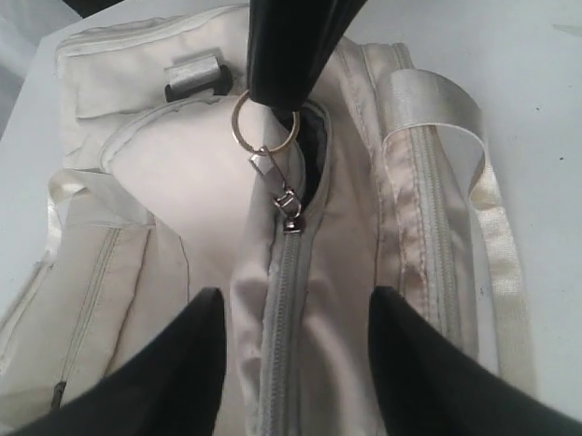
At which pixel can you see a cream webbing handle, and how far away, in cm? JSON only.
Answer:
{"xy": [431, 102], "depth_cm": 22.3}

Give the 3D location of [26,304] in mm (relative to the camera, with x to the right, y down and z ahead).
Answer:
(-250, 82, 443)

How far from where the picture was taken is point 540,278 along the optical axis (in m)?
0.275

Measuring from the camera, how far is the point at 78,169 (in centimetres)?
40.1

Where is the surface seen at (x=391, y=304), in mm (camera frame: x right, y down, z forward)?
(24, 21, 111)

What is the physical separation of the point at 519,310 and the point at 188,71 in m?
0.254

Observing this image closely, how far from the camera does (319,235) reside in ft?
0.665

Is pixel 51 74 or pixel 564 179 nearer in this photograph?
pixel 564 179

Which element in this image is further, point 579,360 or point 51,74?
point 51,74

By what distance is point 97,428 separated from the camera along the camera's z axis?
0.064 metres

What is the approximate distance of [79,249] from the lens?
0.411 metres

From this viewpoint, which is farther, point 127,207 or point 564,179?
point 127,207

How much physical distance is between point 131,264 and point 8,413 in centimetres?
13.8

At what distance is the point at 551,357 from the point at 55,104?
650mm

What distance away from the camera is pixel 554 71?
325 mm

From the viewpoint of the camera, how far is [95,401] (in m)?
0.072

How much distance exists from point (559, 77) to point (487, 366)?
31.2 centimetres

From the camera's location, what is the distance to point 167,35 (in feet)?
1.022
